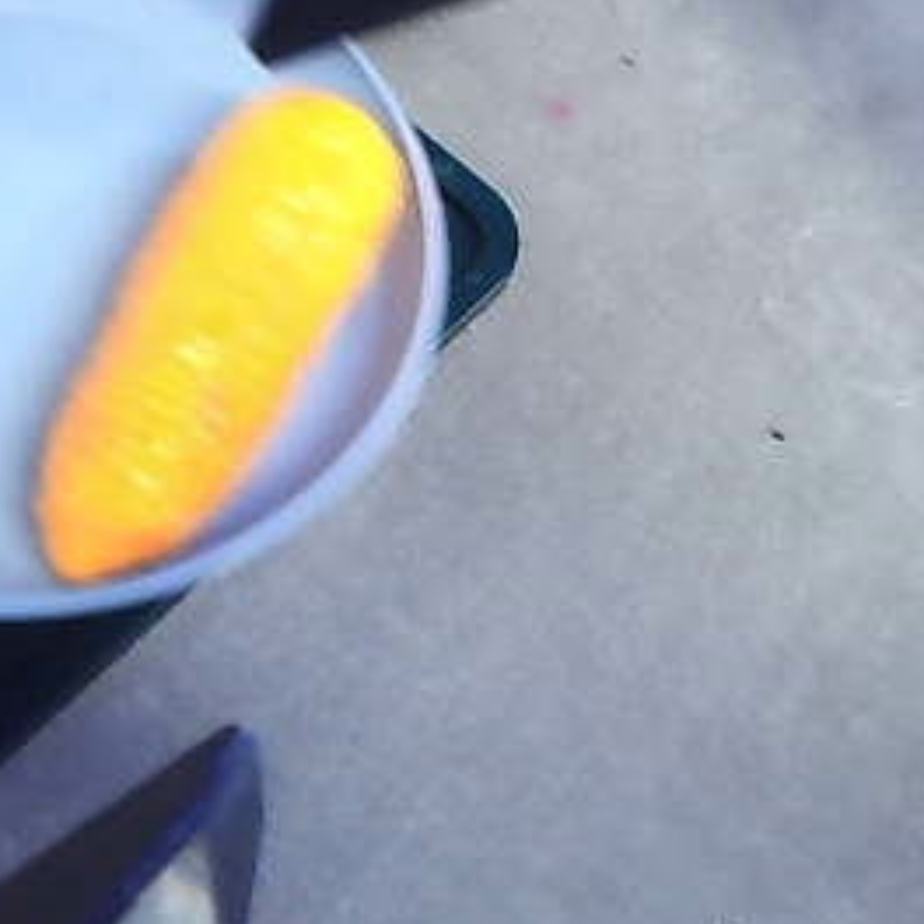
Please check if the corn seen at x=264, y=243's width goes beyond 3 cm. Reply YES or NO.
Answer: YES
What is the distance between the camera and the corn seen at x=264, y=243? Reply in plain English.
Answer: The corn seen at x=264, y=243 appears at a camera distance of 410 mm.
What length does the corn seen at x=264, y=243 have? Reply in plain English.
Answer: The longest measurement of the corn seen at x=264, y=243 is around 145 mm.
